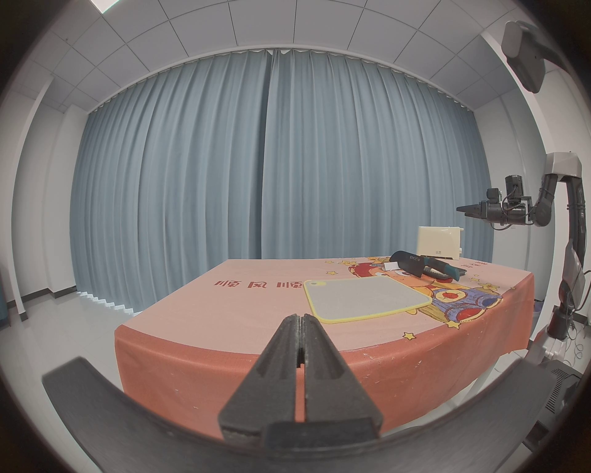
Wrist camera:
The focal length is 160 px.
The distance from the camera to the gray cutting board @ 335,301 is 11.8 in.
